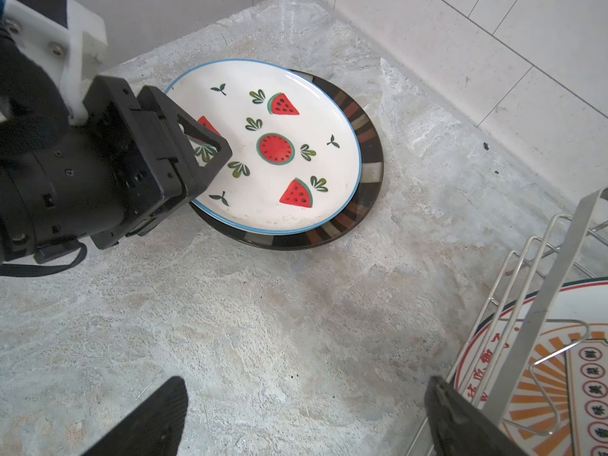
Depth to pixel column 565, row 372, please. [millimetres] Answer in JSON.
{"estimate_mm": 174}
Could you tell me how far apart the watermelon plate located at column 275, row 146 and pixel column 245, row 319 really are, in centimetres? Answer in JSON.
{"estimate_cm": 17.1}
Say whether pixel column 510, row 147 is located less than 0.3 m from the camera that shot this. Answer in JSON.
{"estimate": false}
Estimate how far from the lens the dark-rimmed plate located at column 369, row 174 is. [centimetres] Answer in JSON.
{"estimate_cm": 28.7}
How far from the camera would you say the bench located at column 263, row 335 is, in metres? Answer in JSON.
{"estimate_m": 0.224}
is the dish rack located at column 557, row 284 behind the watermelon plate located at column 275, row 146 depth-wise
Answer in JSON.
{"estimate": false}
